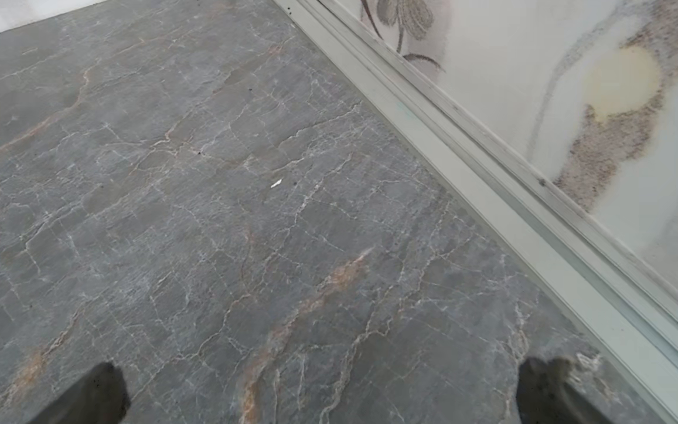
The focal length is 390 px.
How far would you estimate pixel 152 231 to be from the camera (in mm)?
241

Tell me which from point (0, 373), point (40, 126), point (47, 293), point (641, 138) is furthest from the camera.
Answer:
point (40, 126)

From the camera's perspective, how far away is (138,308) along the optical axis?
0.709 feet

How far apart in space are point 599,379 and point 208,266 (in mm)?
203

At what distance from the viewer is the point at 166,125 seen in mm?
290

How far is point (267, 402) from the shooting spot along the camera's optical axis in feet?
0.64

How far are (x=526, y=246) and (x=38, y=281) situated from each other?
0.29 meters

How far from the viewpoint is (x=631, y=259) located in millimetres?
267

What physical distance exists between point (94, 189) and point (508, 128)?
30.9cm

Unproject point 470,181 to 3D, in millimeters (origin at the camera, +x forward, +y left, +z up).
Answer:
(286, -91, 22)

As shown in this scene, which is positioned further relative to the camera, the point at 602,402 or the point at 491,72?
the point at 491,72

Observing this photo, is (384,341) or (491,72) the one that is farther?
(491,72)

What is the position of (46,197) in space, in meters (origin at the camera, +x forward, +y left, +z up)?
(0.253, 0.198, 0.010)

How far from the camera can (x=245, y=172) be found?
0.27 meters

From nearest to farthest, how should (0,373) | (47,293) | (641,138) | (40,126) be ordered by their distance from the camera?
(0,373), (47,293), (641,138), (40,126)

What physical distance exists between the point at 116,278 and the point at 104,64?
0.20 m

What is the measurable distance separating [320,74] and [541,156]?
0.594 feet

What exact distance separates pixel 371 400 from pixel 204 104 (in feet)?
0.75

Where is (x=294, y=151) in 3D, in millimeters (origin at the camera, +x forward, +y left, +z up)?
(277, 32, 41)

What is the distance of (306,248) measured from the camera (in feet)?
0.78

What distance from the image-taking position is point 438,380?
203 mm

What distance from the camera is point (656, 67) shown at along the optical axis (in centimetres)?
22.6

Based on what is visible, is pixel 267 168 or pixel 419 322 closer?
pixel 419 322
